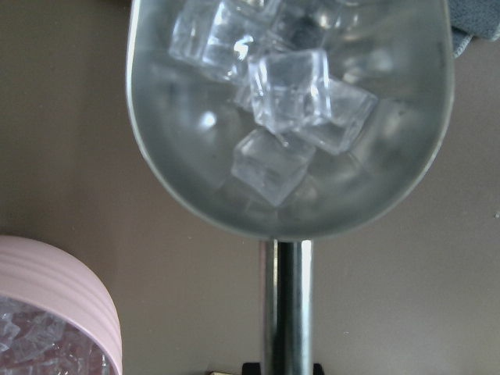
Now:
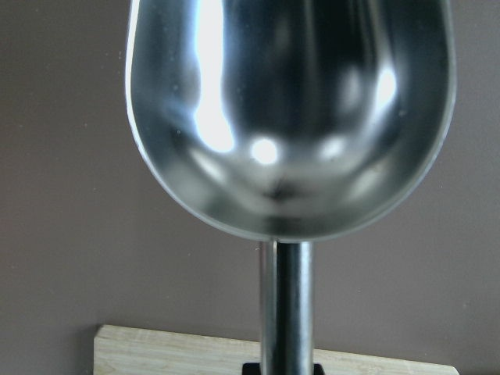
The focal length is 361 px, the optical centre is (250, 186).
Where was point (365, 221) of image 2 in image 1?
moved
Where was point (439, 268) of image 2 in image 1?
[463, 352]
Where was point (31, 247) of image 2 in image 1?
[171, 319]
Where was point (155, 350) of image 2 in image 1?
out of view
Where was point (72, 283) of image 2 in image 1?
[196, 345]
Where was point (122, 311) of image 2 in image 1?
[229, 365]
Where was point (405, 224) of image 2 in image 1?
[451, 325]
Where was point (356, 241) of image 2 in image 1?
[415, 333]
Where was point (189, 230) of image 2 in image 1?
hidden
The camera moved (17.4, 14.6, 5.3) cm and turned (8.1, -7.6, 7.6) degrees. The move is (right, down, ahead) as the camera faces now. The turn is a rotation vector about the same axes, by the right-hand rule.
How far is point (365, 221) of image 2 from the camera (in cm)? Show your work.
Same point in image 1: it moved, so can't triangulate
Estimated depth ≈ 12.1 cm
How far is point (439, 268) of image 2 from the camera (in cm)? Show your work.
Same point in image 1: (463, 352)
Lens distortion: small
Without the rotation = (463, 352) rotated by (-8.1, 7.6, -7.6) degrees = (583, 400)
Disparity in x = 583 - 439 = 144 px
Pixels from centre = 583 - 250 = 333 px
Depth = (focal length × move right - pixels from centre × move ahead) / disparity = (361 × 17.4 - 333 × 5.3) / 144 = (6281.4 - 1764.9) / 144 = 4516.5 / 144 = 31.4 cm
